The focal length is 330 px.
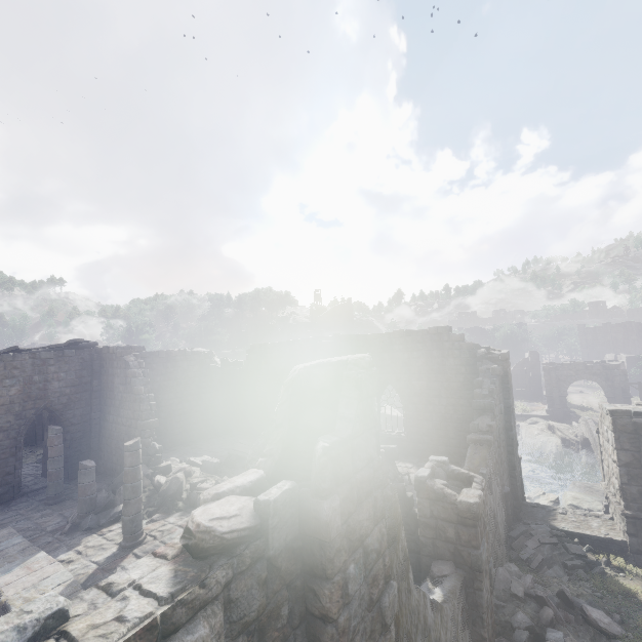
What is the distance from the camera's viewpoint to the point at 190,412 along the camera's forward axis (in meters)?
23.7

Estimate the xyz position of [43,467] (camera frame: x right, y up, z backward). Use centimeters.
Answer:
(-1513, -807, -1796)

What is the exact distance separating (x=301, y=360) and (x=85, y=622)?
2079 centimetres

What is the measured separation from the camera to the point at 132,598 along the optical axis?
2141mm

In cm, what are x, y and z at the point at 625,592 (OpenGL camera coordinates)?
(954, -856, -1018)

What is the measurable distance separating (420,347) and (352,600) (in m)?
15.8

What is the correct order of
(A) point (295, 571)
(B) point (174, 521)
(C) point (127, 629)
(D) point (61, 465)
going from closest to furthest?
1. (C) point (127, 629)
2. (A) point (295, 571)
3. (B) point (174, 521)
4. (D) point (61, 465)

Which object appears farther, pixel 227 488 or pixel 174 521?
pixel 174 521

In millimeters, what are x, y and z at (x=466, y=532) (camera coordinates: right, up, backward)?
(3259, -4792, -7316)

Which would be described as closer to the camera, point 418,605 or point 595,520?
point 418,605

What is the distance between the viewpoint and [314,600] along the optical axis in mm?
3006

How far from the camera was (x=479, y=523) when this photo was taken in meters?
7.37

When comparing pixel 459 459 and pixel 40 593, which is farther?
pixel 459 459

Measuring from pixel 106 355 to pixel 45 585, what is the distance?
12.2 meters

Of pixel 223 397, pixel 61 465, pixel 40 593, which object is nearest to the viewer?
pixel 40 593

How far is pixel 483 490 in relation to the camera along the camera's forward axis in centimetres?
801

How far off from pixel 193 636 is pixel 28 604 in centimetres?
101

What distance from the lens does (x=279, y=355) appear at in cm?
2383

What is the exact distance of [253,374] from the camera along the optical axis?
2536 centimetres

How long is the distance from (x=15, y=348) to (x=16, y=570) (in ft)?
35.6

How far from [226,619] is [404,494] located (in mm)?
7198

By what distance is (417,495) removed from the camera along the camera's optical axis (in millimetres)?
7961

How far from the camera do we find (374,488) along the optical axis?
3.82 metres
